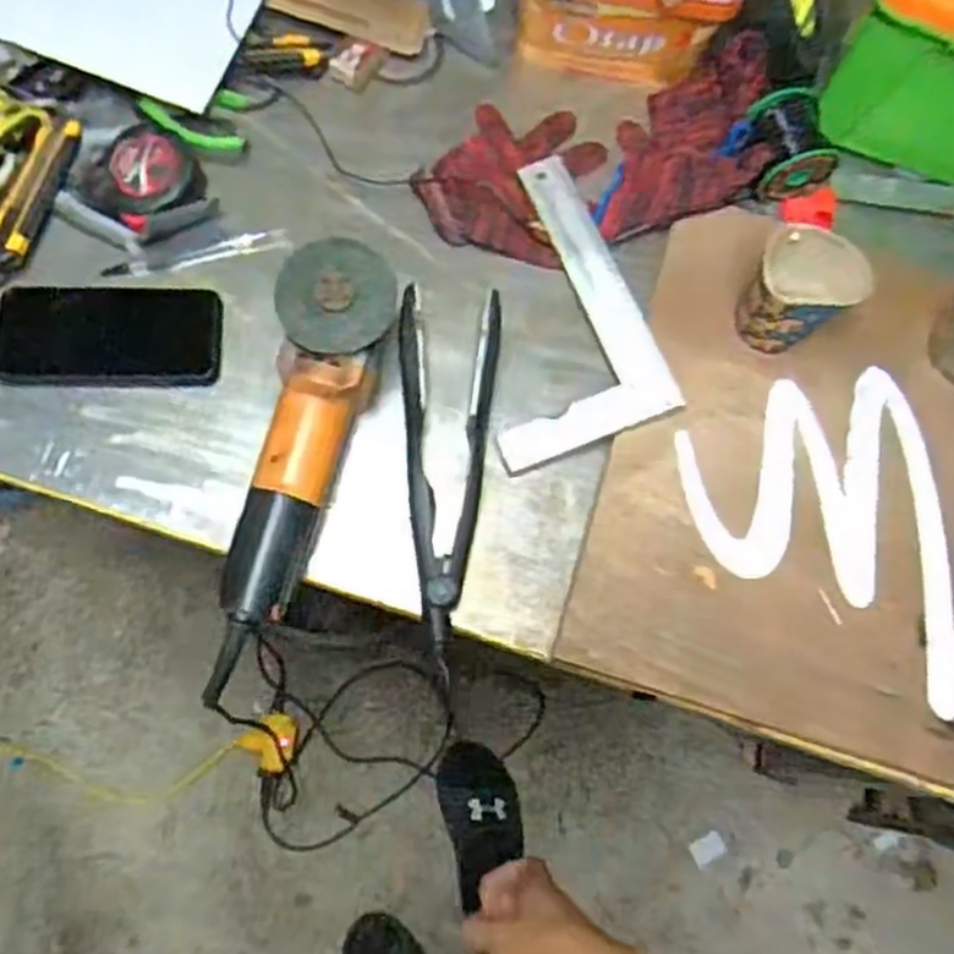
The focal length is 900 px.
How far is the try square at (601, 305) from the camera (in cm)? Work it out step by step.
Edges: (559, 156), (559, 458)
Actual span ~ 25.5 cm
Span in the image = 458 - 156 = 302 px
Depth = focal length * actual span / span in the image = 900 * 25.5 / 302 = 76.0 cm
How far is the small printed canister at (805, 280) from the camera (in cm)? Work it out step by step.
Edges: (742, 292), (872, 292)
Actual span ~ 10.2 cm
Span in the image = 872 - 742 = 130 px
Depth = focal length * actual span / span in the image = 900 * 10.2 / 130 = 70.6 cm
